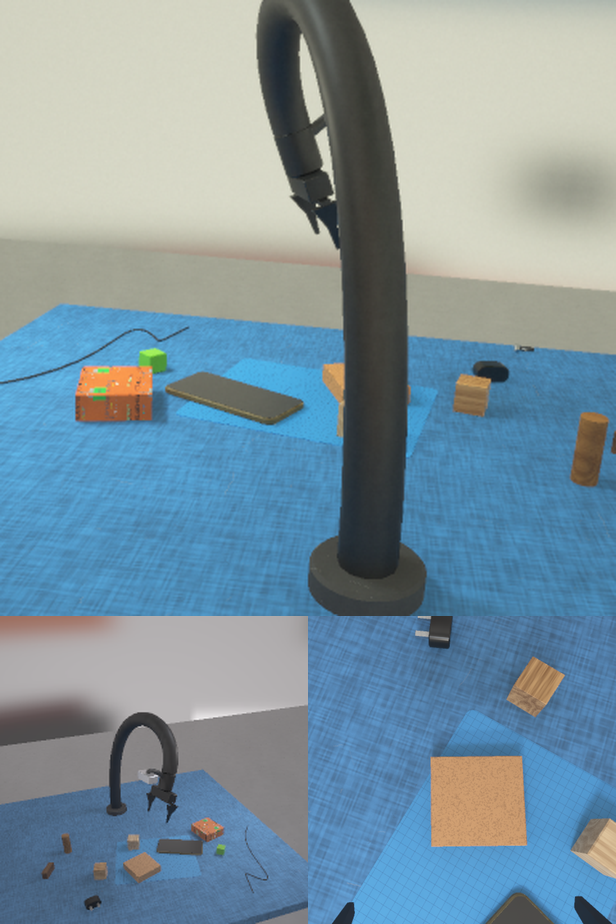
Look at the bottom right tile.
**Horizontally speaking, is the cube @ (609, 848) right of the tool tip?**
Yes.

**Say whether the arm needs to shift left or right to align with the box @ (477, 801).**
Right.

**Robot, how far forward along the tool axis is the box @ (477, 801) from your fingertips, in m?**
0.174 m.

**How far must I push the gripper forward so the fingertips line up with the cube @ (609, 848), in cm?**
14.1 cm.

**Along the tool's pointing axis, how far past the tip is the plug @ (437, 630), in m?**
0.245 m.

